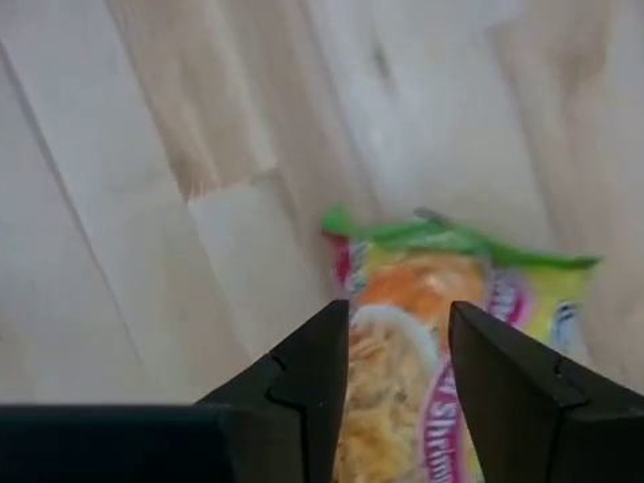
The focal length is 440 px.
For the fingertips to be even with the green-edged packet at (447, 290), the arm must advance 5 cm.
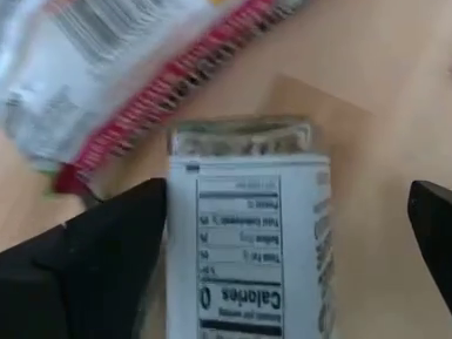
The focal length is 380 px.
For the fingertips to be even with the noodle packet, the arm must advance 2 cm.
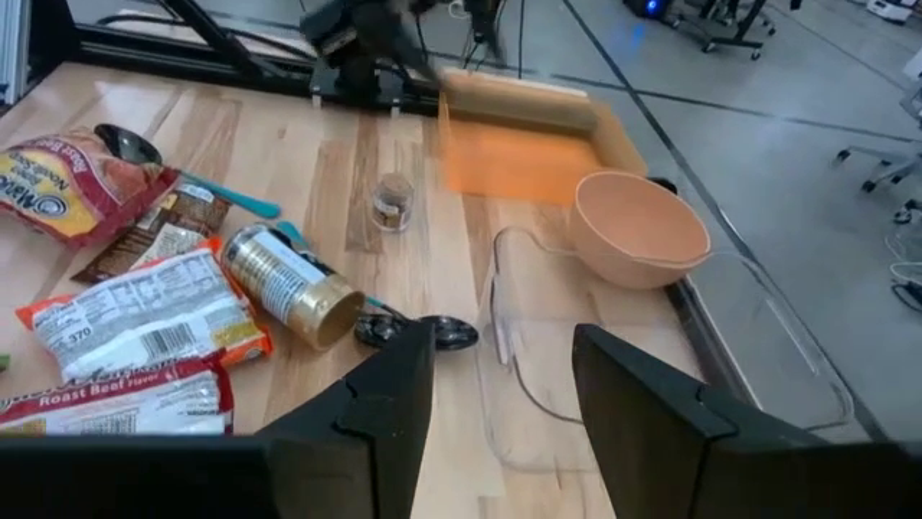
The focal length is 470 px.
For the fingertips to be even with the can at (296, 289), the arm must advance 24 cm.
